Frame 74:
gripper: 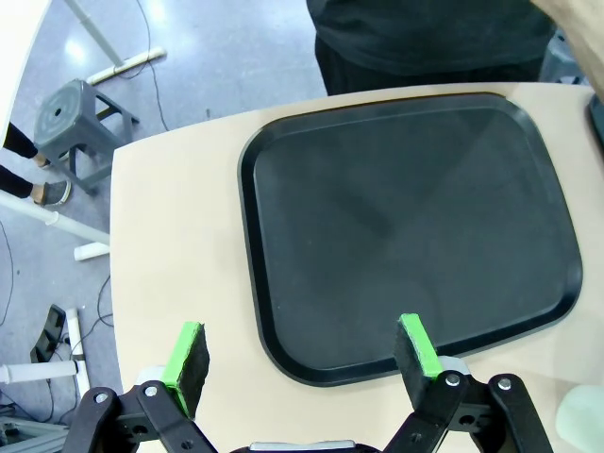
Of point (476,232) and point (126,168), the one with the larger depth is point (126,168).
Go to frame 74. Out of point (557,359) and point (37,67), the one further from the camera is point (37,67).
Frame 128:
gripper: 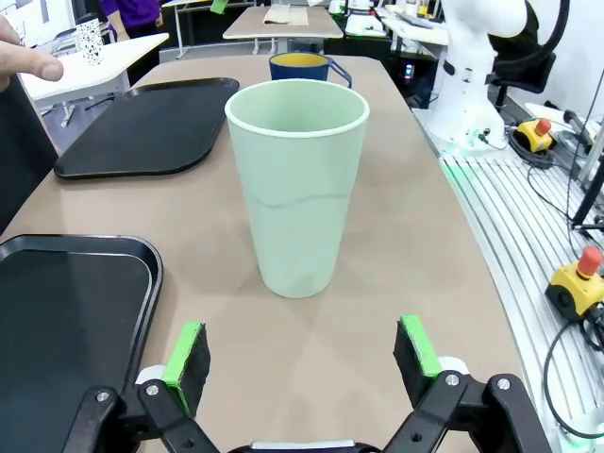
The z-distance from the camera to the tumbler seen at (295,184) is 196 mm.
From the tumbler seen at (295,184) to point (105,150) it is 421 mm.
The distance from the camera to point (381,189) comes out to 399 mm.
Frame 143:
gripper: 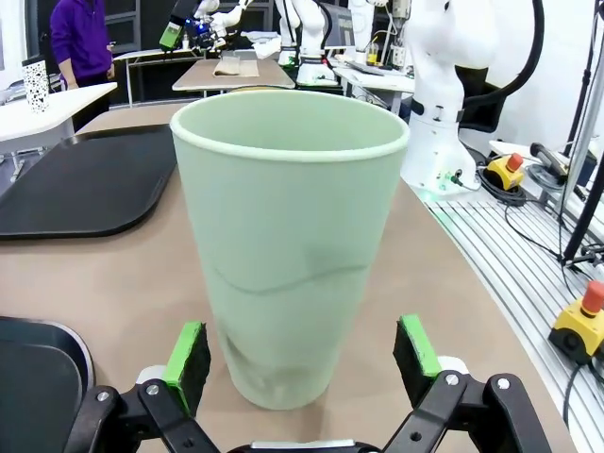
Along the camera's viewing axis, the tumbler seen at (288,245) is 103 mm out.
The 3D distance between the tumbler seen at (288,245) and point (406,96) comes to 2124 mm.
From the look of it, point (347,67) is 2050 mm from the camera.
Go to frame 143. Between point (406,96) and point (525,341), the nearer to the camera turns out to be point (525,341).
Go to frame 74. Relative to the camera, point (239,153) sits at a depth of 356 mm.
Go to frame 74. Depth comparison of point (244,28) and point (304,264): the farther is point (244,28).
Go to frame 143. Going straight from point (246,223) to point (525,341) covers 472 mm.
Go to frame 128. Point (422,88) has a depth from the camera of 2285 mm.
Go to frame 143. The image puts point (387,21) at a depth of 3848 mm.
